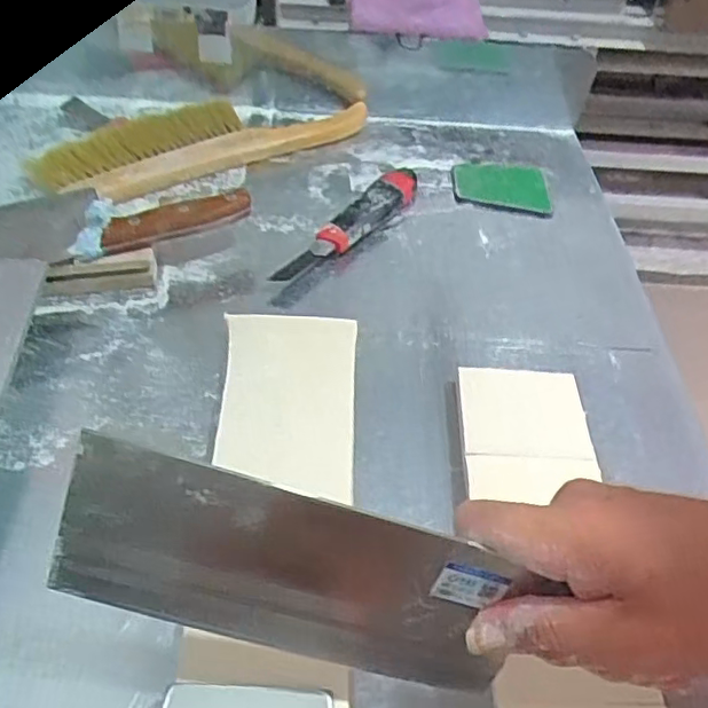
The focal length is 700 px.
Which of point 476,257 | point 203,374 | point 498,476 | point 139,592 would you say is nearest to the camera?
point 139,592

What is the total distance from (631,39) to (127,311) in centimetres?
139.4

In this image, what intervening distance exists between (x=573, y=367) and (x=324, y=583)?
1.091 ft

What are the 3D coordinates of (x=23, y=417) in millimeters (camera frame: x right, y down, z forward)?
(-230, 44, 484)

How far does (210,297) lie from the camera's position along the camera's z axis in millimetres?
584

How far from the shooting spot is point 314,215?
66.5 cm

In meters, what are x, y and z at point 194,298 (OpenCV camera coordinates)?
(-0.133, -0.046, 0.579)

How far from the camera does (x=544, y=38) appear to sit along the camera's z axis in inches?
57.79

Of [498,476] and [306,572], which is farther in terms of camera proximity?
[498,476]

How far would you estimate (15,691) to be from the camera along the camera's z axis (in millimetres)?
369

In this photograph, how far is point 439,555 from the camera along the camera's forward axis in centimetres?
29.0

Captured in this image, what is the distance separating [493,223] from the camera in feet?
2.23

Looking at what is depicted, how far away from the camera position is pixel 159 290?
57.5 cm

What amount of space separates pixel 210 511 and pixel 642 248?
7.055ft

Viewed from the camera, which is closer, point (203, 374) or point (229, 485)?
point (229, 485)

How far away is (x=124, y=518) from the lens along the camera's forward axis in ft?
0.93

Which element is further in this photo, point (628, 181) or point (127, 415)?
point (628, 181)

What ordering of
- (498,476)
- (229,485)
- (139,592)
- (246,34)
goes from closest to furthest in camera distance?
(229,485), (139,592), (498,476), (246,34)

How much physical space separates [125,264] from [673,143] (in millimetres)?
2088

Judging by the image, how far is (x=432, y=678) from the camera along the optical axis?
0.33 metres

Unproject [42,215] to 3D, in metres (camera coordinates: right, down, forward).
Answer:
(-0.254, -0.113, 0.567)

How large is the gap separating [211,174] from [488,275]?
290 millimetres

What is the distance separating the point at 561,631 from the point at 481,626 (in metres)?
0.04
